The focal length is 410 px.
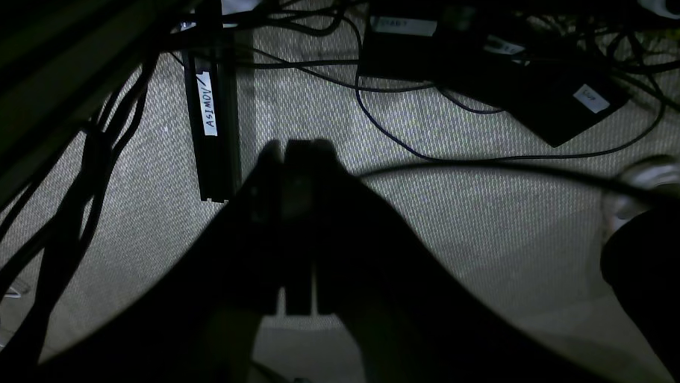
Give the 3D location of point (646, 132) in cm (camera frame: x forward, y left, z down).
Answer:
(65.5, -48.4, -9.3)

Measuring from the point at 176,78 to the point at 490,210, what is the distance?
582 millimetres

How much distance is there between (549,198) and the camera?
73.7 centimetres

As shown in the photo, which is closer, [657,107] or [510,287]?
[657,107]

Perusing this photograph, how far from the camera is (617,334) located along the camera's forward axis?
968mm

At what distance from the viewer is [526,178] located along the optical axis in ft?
2.349

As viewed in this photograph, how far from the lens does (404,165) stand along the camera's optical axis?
27.98 inches

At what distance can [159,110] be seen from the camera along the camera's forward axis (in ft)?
2.096

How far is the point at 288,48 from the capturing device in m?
0.596

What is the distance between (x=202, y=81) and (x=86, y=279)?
588 mm

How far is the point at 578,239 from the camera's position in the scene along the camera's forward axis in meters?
0.793

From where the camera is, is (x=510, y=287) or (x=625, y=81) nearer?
(x=625, y=81)

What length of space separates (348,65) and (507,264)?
1.719ft

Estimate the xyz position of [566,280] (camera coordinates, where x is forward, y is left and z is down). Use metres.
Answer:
(0.863, -0.473, 0.186)

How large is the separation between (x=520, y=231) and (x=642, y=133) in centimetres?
25.3

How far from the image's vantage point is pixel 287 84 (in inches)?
24.70

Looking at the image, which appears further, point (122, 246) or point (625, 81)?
point (122, 246)

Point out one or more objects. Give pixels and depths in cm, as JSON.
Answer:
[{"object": "shoe", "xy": [649, 181], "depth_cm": 68.9}, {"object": "labelled black bar", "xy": [210, 125], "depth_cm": 60.9}]
